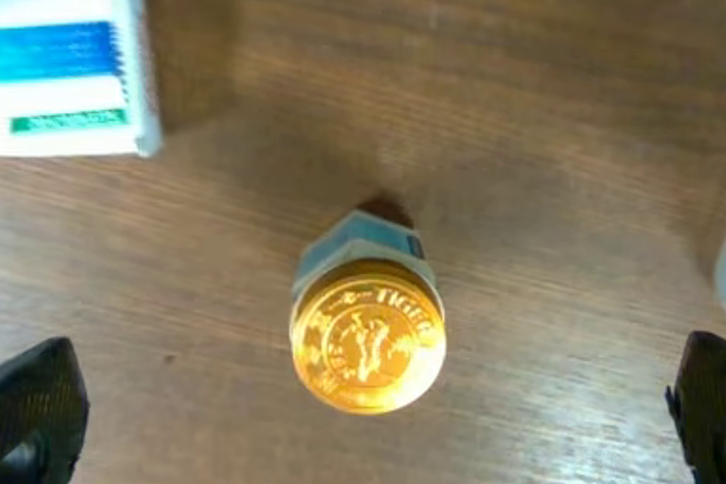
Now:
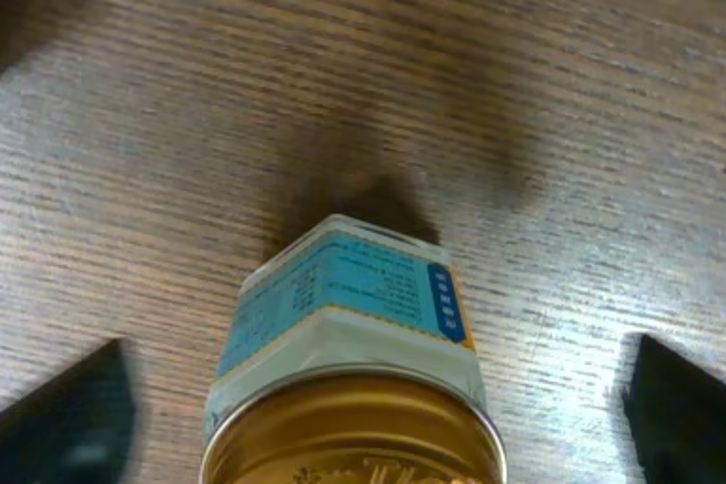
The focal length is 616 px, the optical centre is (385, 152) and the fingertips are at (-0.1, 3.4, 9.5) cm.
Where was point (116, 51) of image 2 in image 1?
[243, 120]
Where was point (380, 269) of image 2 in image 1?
[381, 230]
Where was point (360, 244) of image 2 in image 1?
[370, 222]
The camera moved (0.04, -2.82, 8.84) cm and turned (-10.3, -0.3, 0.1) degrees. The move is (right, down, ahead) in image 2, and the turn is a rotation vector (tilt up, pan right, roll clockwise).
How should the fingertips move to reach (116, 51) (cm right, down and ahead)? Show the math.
In image 1: (243, 120)
Lens distortion: small
With the camera's turn undone = (243, 120) rotated by (10.3, 0.3, -0.1) degrees = (243, 7)
Shift in x = 243 - 116 = 127 px
Pixels from centre = 243 - 385 = -142 px
Depth = (focal length * move right - pixels from centre * move ahead) / shift = (616 * 0.04 - (-142) * 8.84) / 127 = (24.64 - (-1255.28)) / 127 = 1279.92 / 127 = 10.1 cm
Right of the camera = (x - centre x) * depth / focal length = (116 - 385) * 10.1 / 616 = -4.4 cm
Down from the camera = (y - centre y) * depth / focal length = (51 - 152) * 10.1 / 616 = -1.7 cm
From the fingertips = (right, down, depth) - fingertips = (-4.4, -1.7, 10.1) - (-0.1, 3.4, 9.5) = (-4.3, -5.1, 0.6) cm
If I closed now, would that point be between the fingertips? no
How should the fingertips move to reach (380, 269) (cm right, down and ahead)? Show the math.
In image 1: (381, 230)
Lens distortion: small
With the camera's turn undone = (381, 230) rotated by (10.3, 0.3, -0.1) degrees = (384, 119)
Shift in y = 119 - 269 = -150 px
Pixels from centre = 119 - 152 = -33 px
Depth = (focal length * move down - pixels from centre * move ahead) / shift = (616 * (-2.82) - (-33) * 8.84) / (-150) = (-1737.12 - (-291.72)) / (-150) = -1445.4 / (-150) = 9.6 cm
Right of the camera = (x - centre x) * depth / focal length = (380 - 385) * 9.6 / 616 = -0.1 cm
Down from the camera = (y - centre y) * depth / focal length = (269 - 152) * 9.6 / 616 = 1.8 cm
From the fingertips = (right, down, depth) - fingertips = (-0.1, 1.8, 9.6) - (-0.1, 3.4, 9.5) = (0.0, -1.6, 0.1) cm
If I closed now, would that point be between the fingertips? maybe
